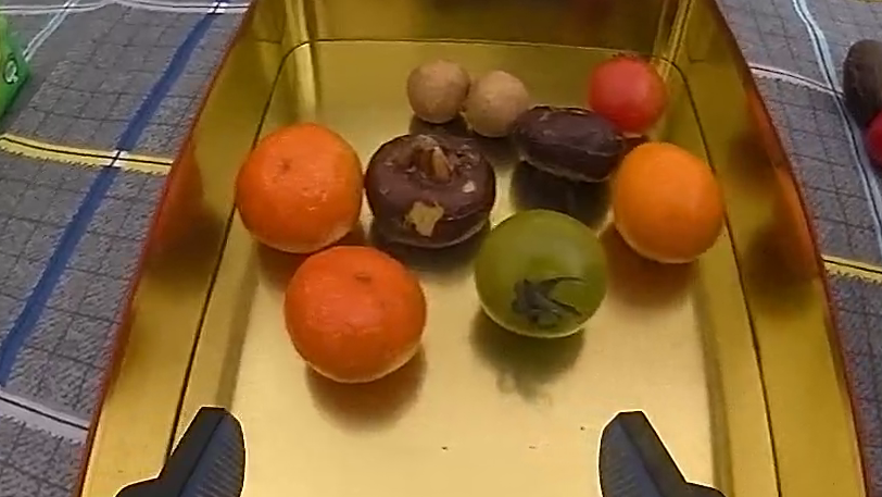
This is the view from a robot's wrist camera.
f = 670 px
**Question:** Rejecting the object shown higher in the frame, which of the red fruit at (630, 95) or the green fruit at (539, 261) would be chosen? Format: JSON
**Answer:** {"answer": "the green fruit"}

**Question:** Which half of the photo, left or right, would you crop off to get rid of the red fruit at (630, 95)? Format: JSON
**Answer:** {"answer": "right"}

